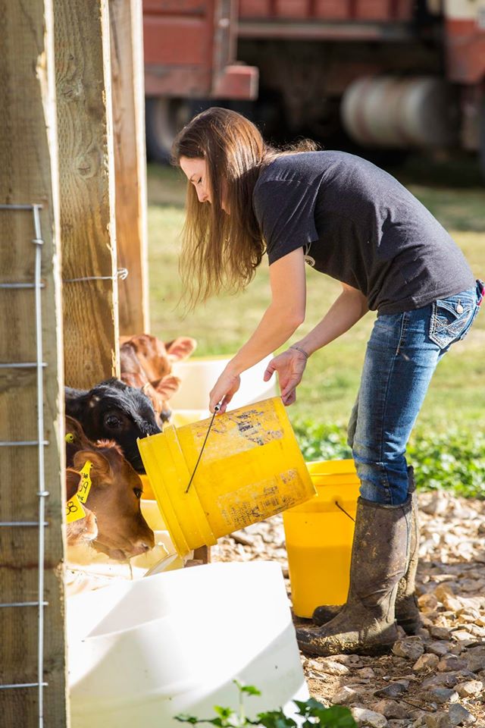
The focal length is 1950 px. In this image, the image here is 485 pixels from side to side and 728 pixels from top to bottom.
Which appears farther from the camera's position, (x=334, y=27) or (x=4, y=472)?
(x=334, y=27)

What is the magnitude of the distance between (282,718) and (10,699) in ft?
1.89

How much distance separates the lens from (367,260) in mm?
5559

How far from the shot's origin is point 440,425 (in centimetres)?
1149

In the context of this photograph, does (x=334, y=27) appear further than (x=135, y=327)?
Yes

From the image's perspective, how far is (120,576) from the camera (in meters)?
6.10

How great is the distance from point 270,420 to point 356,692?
840 millimetres

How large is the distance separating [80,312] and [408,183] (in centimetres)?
2366

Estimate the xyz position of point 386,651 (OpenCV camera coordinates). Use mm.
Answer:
(443, 880, 5992)

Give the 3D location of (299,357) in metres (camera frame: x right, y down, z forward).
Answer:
(0.17, -0.02, 5.95)

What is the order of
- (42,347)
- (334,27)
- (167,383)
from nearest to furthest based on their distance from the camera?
(42,347), (167,383), (334,27)

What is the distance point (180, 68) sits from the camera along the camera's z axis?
23095mm

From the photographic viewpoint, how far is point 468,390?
13224mm

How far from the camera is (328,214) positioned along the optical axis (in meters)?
5.45

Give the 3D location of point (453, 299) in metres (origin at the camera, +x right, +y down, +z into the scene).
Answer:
(0.60, -0.18, 5.57)

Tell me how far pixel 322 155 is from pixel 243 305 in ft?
41.4

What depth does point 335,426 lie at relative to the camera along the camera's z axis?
10.8 m

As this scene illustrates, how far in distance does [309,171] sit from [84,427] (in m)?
1.51

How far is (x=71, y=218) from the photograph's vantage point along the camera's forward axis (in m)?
6.68

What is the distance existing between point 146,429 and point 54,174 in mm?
2824

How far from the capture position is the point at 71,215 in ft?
21.9

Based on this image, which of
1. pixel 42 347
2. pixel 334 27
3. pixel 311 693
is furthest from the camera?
pixel 334 27
